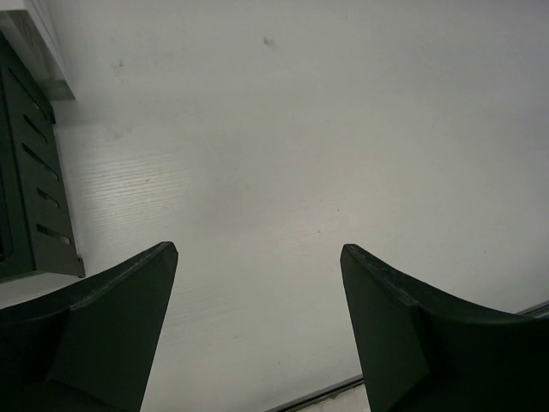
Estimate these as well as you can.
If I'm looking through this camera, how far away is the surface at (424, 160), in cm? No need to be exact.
48cm

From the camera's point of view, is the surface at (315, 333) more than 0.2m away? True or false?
true

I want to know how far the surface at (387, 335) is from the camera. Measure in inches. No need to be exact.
4in

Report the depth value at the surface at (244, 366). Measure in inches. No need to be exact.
14in

